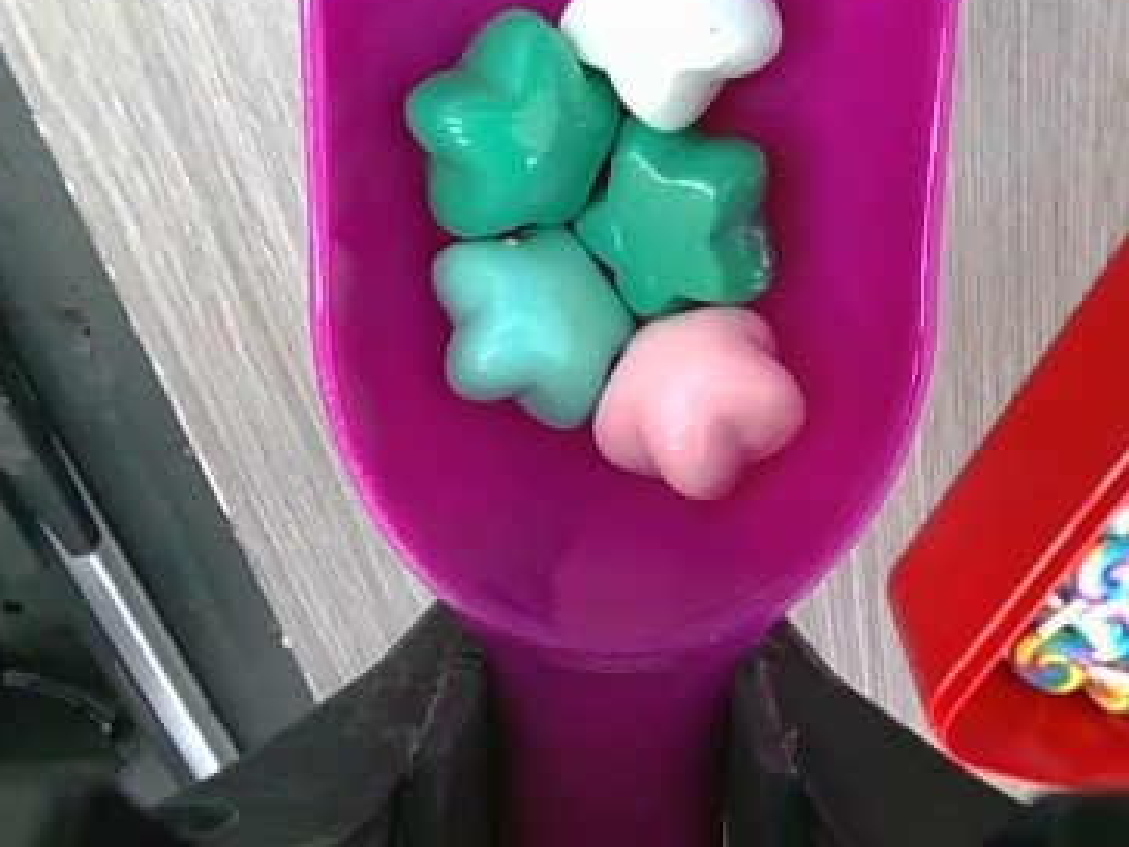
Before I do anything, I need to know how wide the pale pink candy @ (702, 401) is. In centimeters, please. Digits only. 2.0
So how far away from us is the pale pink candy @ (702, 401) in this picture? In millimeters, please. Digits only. 126
